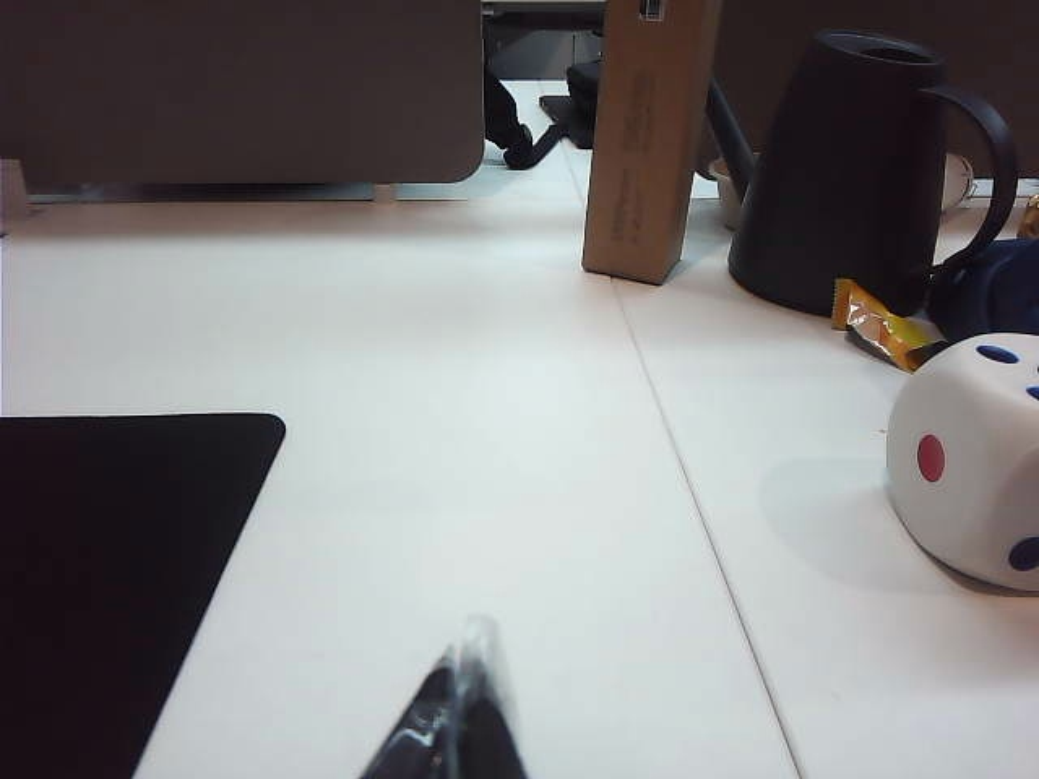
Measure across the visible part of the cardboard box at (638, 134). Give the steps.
Actual size ≈ 7.2 cm
Edge pixels: (597, 128), (696, 143)
Size in the image = √((696 − 597)² + (143 − 128)²) = 100 px
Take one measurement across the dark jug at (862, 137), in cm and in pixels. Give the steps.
Actual size ≈ 16.3 cm
Edge pixels: (862, 34), (862, 284)
Size in the image = 284 − 34 = 250 px
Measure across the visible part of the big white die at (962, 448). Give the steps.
Actual size ≈ 9.2 cm
Edge pixels: (962, 343), (962, 570)
Size in the image = 570 − 343 = 227 px
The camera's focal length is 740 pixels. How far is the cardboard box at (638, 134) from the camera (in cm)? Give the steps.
Distance from the camera = focal length × actual size ÷ size in the image = 740 × 7.2 ÷ 100 = 53.3 cm
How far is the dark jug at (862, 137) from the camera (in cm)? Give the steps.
Distance from the camera = focal length × actual size ÷ size in the image = 740 × 16.3 ÷ 250 = 48.2 cm
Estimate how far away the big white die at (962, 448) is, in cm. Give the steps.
Distance from the camera = focal length × actual size ÷ size in the image = 740 × 9.2 ÷ 227 = 30.0 cm
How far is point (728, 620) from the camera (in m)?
0.287
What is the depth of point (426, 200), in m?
0.749
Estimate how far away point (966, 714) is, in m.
0.252
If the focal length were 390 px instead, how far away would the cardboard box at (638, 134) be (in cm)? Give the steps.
Distance from the camera = focal length × actual size ÷ size in the image = 390 × 7.2 ÷ 100 = 28.1 cm
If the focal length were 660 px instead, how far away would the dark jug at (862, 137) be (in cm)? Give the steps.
Distance from the camera = focal length × actual size ÷ size in the image = 660 × 16.3 ÷ 250 = 43.0 cm
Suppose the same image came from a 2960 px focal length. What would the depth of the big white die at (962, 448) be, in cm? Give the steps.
Distance from the camera = focal length × actual size ÷ size in the image = 2960 × 9.2 ÷ 227 = 120.0 cm
